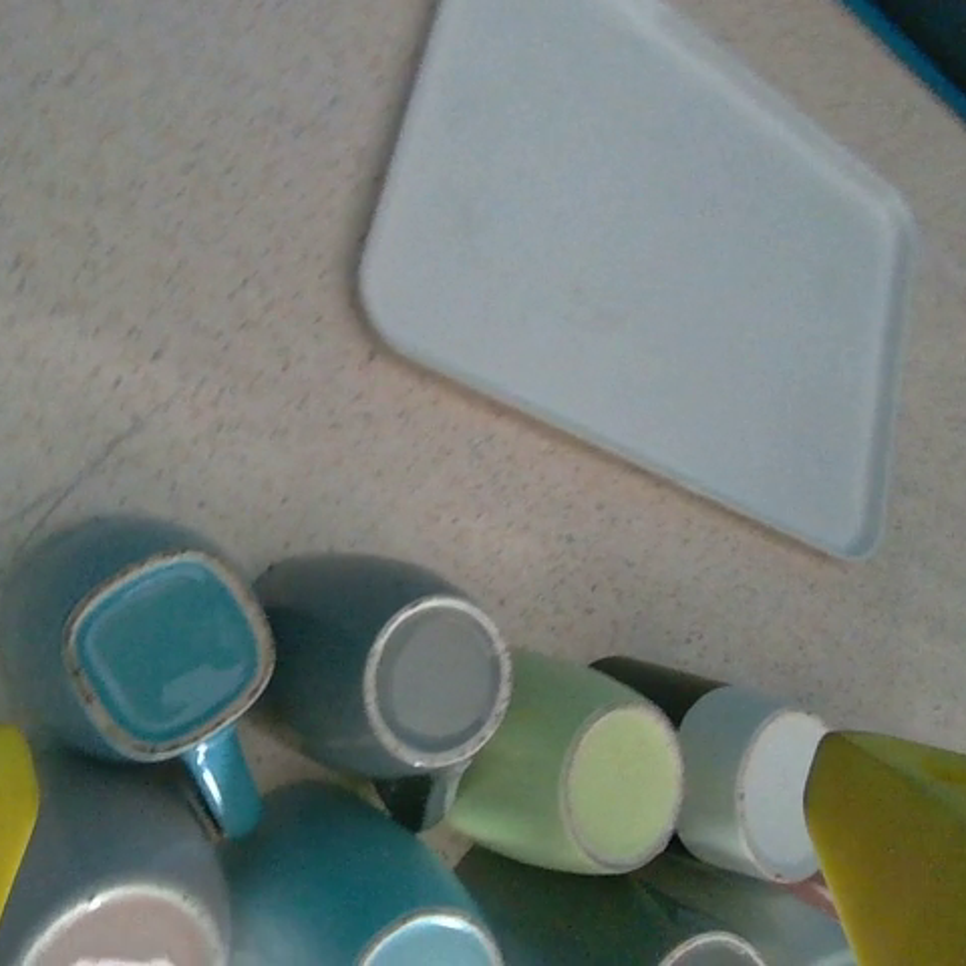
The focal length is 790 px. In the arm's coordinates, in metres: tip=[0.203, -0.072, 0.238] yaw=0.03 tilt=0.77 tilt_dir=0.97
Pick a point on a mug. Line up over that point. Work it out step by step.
Mug: at (333, 884)
Going straight down, the gripper lands at: (179, 665)
Offset right in the image ≈ 0.057 m
Offset up in the image ≈ -0.074 m
Image right, in the arm's axes = (cos(yaw), sin(yaw)) = (cos(0.03), sin(0.03)) = (1.000, 0.030)
Image up, in the arm's axes = (-sin(yaw), cos(yaw)) = (-0.030, 1.000)
Move = offset right × image right + offset up × image up = 0.057 × (1.000, 0.030) + (-0.074) × (-0.030, 1.000) = (0.059, -0.072) m
New position = tip + move = (0.203, -0.072) + (0.059, -0.072) = (0.262, -0.144) m
Distance to move = √(0.059² + (-0.072)²) = 0.093 m
Already lined up (within 0.02 m)? 0.093 ≥ 0.02, so no
